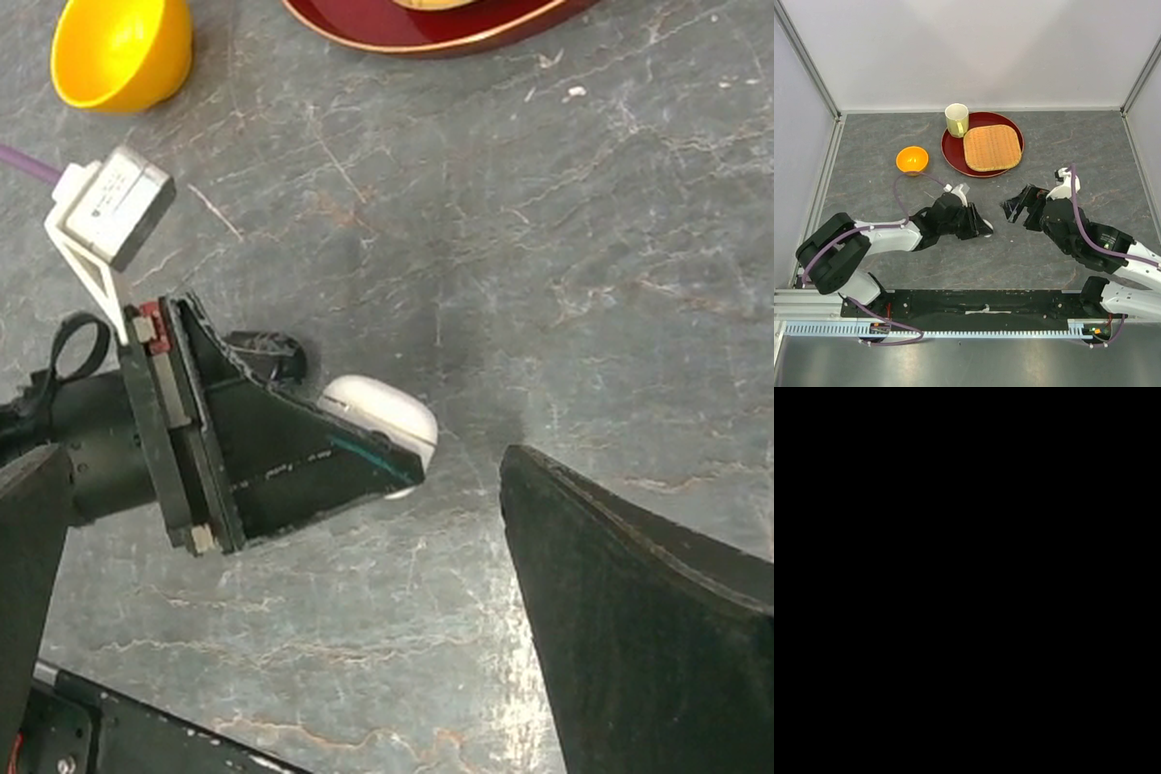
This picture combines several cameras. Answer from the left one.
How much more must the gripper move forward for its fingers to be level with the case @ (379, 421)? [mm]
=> 102 mm or so.
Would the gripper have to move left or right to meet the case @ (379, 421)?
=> My answer: right.
